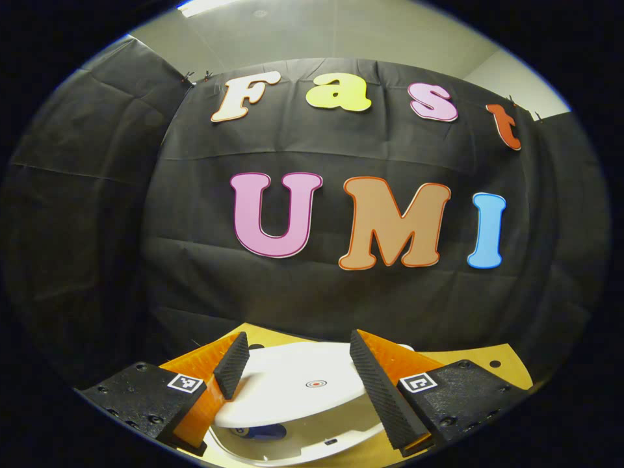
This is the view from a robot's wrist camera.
1. Distance, the surface at x=442, y=271 to the surface at x=166, y=231?
A) 96.8 centimeters B) 53.7 centimeters C) 174.6 centimeters
A) 96.8 centimeters
2. Distance, the surface at x=141, y=220 to the surface at x=259, y=123?
A) 270.8 centimeters B) 564.2 centimeters C) 129.9 centimeters D) 62.4 centimeters
D) 62.4 centimeters
3. Distance, the surface at x=171, y=168 to the surface at x=219, y=363?
A) 16.0 centimeters B) 48.1 centimeters C) 83.2 centimeters D) 27.8 centimeters
C) 83.2 centimeters
4. how far away is the surface at x=166, y=231 from the camera in this shot
A) 33.4 centimeters B) 64.3 centimeters
B) 64.3 centimeters
5. depth from camera for the surface at x=259, y=123
A) 59.6 centimeters B) 36.6 centimeters
A) 59.6 centimeters
6. Estimate the distance from the camera to the surface at x=141, y=220.
A) 32.8 centimeters B) 60.9 centimeters
B) 60.9 centimeters
7. For this image, determine the depth of the surface at x=171, y=168.
A) 136.8 centimeters B) 63.4 centimeters C) 29.4 centimeters
B) 63.4 centimeters
8. Is the surface at x=219, y=363 at a shallower depth than the surface at x=173, y=184?
A) No B) Yes
B) Yes
